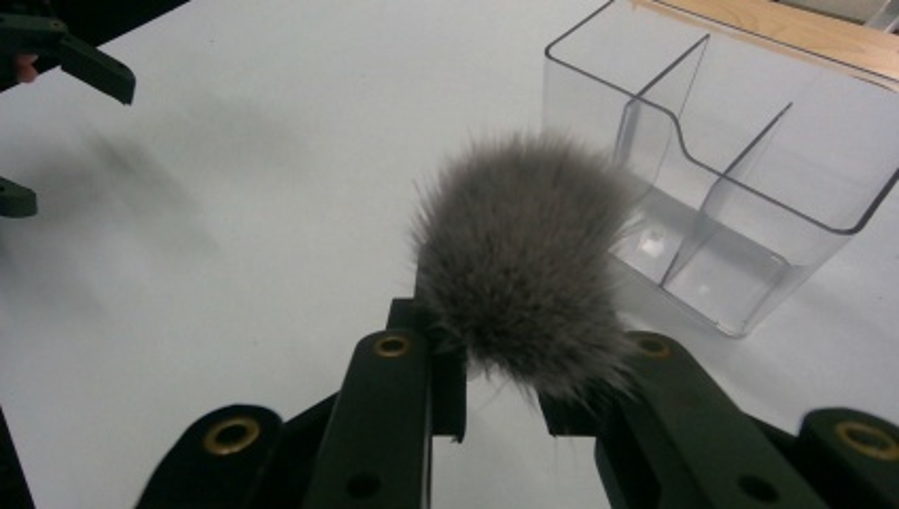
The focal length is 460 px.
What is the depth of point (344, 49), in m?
0.39
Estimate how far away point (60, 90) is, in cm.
40.9
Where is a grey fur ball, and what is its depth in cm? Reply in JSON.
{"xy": [522, 215], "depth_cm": 7.6}
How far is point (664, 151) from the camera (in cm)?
17.5
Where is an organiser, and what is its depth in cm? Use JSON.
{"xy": [785, 136], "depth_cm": 19.8}
